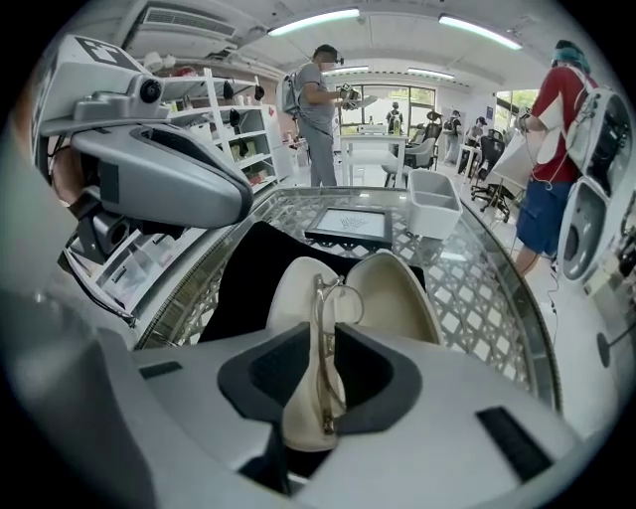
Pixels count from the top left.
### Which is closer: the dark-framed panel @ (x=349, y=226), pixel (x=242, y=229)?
That would be the dark-framed panel @ (x=349, y=226).

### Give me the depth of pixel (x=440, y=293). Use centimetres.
Looks like 18 cm.

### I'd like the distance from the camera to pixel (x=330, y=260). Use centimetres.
Approximately 22 cm.

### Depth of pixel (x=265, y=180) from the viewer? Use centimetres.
About 248 cm from the camera.

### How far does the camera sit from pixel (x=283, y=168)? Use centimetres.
It's about 290 cm away.

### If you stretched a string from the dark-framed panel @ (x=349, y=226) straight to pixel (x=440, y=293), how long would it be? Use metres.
~0.19 m

